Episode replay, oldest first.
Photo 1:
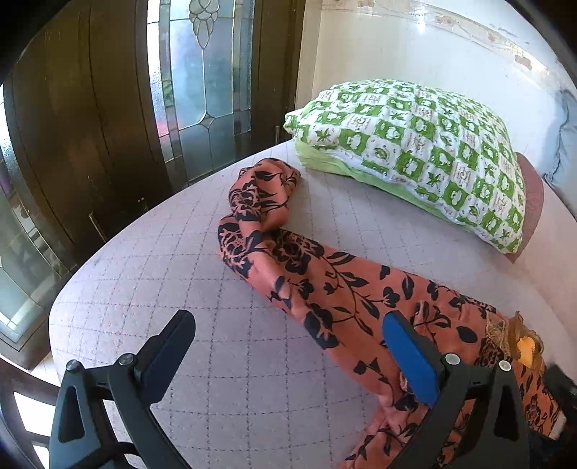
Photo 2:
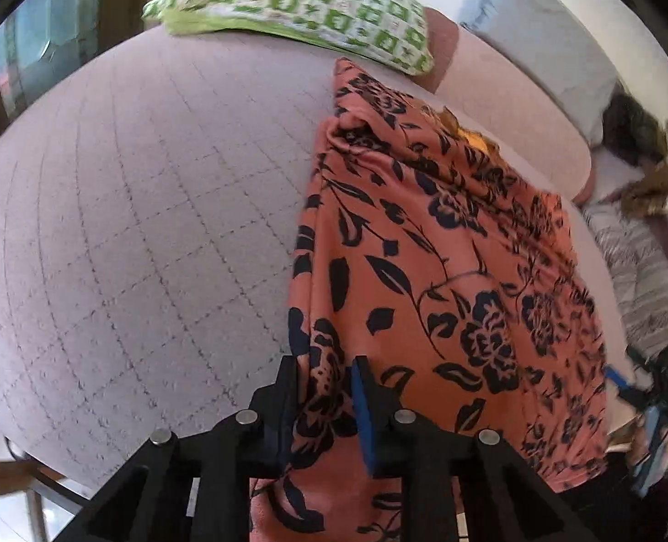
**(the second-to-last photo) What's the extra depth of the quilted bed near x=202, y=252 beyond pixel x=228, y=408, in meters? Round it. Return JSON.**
{"result_m": 0.11}

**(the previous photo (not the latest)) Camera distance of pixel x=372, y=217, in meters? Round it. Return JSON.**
{"result_m": 0.33}

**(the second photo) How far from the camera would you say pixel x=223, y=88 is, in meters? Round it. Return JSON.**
{"result_m": 0.22}

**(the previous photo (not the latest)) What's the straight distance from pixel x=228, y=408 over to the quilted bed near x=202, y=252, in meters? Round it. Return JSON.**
{"result_m": 0.18}

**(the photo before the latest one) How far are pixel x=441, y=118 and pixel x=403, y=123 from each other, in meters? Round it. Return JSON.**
{"result_m": 0.09}

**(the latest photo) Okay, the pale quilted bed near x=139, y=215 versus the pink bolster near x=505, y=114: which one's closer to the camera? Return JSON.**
{"result": "pale quilted bed"}

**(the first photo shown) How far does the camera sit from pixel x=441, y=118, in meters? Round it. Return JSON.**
{"result_m": 0.27}

